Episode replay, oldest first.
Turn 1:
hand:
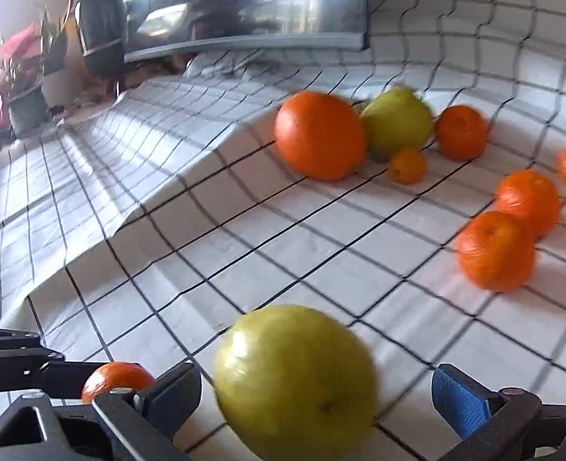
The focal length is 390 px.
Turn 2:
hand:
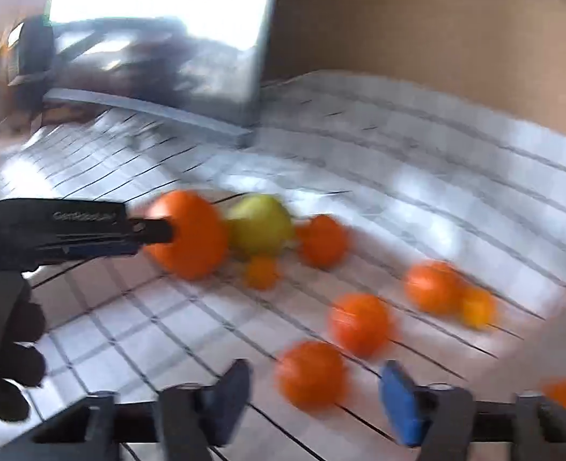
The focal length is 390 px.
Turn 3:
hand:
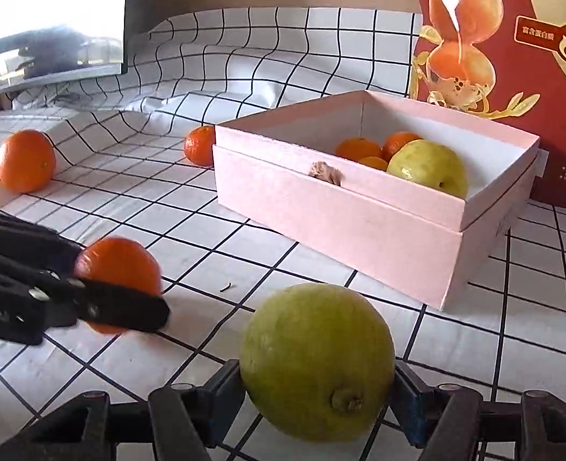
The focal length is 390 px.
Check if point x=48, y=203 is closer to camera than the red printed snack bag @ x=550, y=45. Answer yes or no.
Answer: no
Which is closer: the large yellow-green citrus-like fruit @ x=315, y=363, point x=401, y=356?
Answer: the large yellow-green citrus-like fruit @ x=315, y=363
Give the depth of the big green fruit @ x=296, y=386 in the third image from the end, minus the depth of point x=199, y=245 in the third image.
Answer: -6.5 in
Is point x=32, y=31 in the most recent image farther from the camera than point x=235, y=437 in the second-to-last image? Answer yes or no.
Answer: yes
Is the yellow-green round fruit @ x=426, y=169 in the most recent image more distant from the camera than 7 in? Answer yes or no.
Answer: yes
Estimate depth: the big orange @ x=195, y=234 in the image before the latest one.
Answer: 12.7 in
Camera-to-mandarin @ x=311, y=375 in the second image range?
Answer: 8.4 in
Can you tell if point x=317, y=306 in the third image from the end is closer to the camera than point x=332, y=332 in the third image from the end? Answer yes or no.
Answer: no
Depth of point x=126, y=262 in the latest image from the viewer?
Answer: 7.4 in
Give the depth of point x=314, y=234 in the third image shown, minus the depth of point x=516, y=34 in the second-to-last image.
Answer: -1.7 in
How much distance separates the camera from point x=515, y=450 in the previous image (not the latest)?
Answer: 2.2 in
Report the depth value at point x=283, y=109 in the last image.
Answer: 13.5 in
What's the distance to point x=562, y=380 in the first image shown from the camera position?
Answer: 5.7 in
